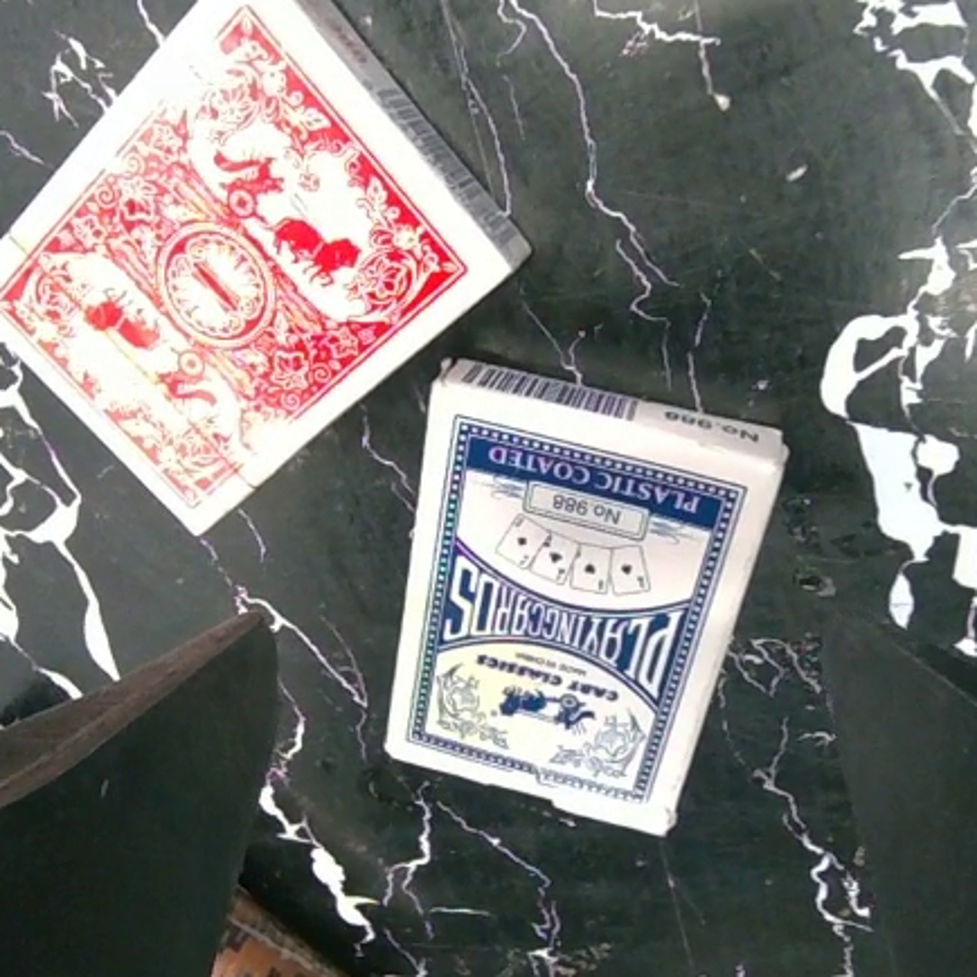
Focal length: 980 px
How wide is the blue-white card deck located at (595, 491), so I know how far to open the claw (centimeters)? 6.4 cm.
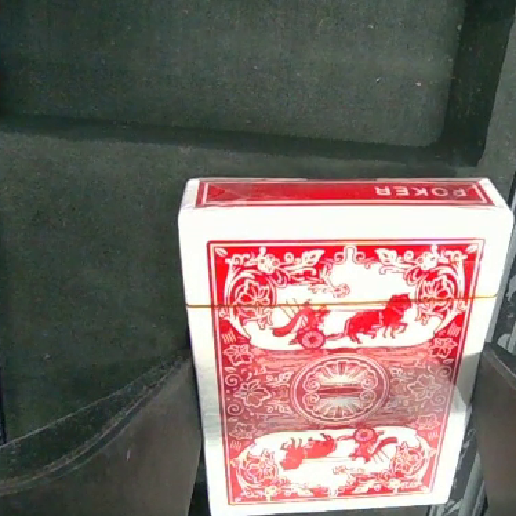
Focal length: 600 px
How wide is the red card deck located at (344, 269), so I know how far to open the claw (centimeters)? 6.1 cm.
